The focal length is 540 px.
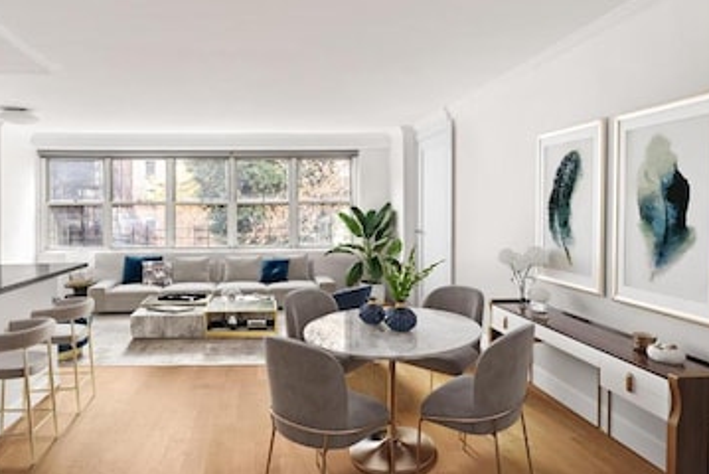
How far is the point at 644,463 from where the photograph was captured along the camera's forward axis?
3.11 metres

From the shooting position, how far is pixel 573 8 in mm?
3052

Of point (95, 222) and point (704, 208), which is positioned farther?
point (95, 222)

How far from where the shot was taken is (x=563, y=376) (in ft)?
12.9

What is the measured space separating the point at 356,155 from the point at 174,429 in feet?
18.0

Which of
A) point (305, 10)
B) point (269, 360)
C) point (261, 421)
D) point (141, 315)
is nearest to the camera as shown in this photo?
point (269, 360)

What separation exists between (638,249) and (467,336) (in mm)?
1043

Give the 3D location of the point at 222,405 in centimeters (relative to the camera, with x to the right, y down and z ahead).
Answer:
(-95, 118, 374)

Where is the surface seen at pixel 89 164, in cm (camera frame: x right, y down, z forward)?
(-393, -107, 750)

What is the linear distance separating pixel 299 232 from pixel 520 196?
14.1 feet

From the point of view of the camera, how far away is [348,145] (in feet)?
25.9

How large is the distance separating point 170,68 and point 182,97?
1.10 metres

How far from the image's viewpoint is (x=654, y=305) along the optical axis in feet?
9.77

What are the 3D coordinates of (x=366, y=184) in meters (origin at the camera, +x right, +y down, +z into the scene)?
(0.12, -0.79, 8.00)

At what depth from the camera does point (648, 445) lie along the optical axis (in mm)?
3107

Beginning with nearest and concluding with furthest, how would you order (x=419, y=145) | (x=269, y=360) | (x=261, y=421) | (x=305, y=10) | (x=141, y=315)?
1. (x=269, y=360)
2. (x=305, y=10)
3. (x=261, y=421)
4. (x=141, y=315)
5. (x=419, y=145)

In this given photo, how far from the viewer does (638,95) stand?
121 inches

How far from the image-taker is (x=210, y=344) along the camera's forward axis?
5378mm

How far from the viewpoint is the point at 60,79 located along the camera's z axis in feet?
13.9

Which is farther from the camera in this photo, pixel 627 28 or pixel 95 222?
pixel 95 222

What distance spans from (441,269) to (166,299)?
3.17 m

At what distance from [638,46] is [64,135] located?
696 centimetres

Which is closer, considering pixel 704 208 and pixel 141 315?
pixel 704 208
